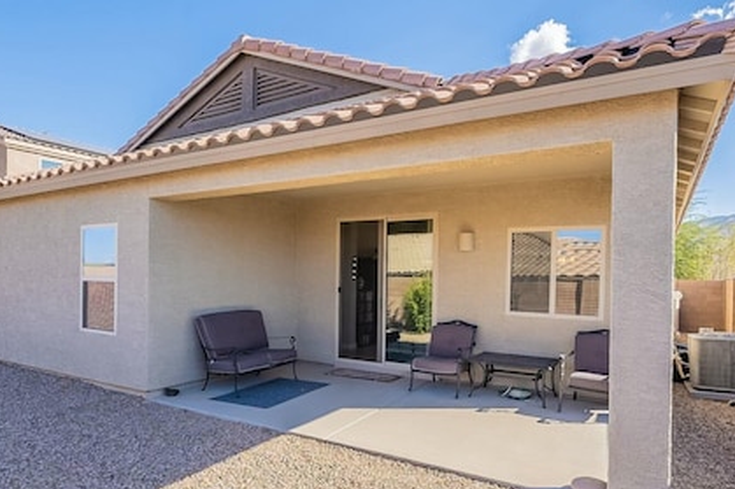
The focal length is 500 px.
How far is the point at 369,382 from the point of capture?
27.7 feet

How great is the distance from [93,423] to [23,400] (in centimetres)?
186

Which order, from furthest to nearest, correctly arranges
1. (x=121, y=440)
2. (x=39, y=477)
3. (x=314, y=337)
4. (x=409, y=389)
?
(x=314, y=337), (x=409, y=389), (x=121, y=440), (x=39, y=477)

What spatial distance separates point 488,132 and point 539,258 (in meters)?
4.09

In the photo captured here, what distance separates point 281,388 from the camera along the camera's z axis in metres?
8.06

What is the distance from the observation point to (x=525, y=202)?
27.4 ft

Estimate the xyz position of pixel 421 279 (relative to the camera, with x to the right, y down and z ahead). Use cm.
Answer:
(98, 66, 926)

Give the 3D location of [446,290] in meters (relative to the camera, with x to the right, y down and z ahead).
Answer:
(1.37, 0.81, 8.87)

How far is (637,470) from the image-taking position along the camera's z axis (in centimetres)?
398

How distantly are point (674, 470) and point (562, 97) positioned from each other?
3.80 metres

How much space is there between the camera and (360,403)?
281 inches

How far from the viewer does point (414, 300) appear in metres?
9.34

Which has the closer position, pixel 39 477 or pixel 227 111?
pixel 39 477

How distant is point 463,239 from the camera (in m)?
8.67

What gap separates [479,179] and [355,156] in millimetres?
3342

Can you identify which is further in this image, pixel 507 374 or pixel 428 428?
pixel 507 374

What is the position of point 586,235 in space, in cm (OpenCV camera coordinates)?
(335, -12, 793)

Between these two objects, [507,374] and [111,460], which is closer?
[111,460]

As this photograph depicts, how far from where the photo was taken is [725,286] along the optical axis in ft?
46.4

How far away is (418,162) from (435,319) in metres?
4.45

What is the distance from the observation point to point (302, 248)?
1028cm

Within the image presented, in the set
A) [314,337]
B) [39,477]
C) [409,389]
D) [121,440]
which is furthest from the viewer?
[314,337]

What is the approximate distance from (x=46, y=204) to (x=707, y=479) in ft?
34.0
